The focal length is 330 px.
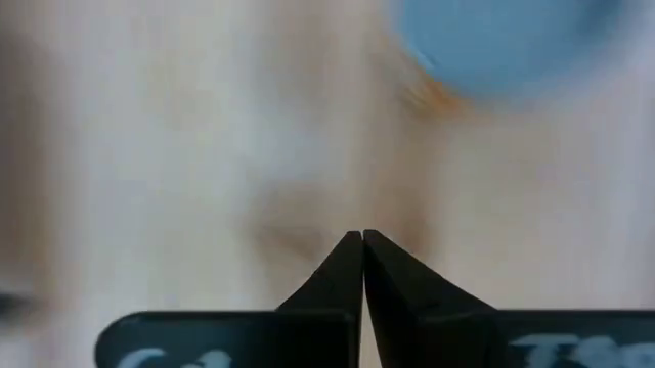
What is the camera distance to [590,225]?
0.453ft

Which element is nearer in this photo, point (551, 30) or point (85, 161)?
point (551, 30)

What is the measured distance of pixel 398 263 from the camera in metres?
0.079

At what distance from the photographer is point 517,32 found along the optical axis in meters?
0.134

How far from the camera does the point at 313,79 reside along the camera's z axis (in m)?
0.142

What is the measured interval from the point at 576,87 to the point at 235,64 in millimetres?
143

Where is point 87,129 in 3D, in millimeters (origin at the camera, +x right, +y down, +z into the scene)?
(-112, -27, 151)

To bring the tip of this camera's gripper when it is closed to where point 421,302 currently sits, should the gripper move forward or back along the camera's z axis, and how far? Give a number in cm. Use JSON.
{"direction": "back", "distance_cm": 4.9}

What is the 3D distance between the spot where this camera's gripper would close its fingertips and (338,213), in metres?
0.038

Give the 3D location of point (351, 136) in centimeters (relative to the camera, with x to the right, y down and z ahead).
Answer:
(0.9, -2.2, 14.3)

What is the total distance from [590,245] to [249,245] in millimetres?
147

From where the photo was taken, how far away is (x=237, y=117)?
0.478 ft

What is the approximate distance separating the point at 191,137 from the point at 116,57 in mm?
50

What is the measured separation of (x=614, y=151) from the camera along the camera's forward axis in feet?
0.443

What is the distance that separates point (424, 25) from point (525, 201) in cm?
8.5

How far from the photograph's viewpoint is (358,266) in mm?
77

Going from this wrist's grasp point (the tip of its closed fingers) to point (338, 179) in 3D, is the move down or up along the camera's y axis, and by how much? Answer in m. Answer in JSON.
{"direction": "up", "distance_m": 0.023}

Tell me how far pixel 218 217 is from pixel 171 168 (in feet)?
0.102

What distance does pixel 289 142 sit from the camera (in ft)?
0.476

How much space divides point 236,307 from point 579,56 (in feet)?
0.598

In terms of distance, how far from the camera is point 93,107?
0.493 feet

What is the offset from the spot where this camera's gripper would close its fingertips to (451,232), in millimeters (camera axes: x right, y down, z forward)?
(42, 0, 33)

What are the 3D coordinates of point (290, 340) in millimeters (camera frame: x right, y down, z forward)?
(-4, 16, 35)
